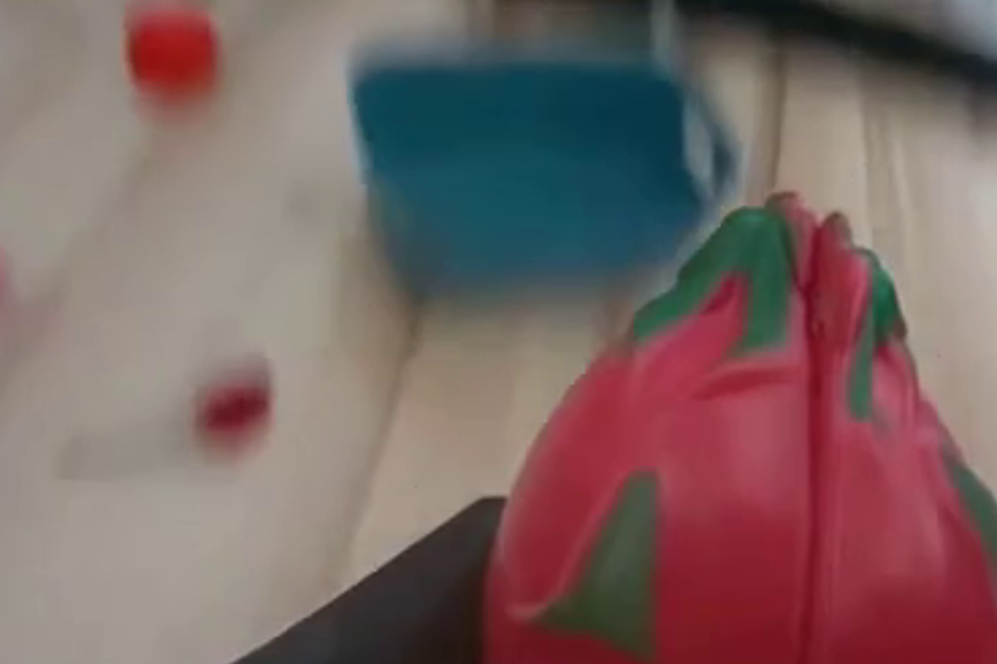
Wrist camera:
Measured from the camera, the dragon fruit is 6.9 centimeters away.
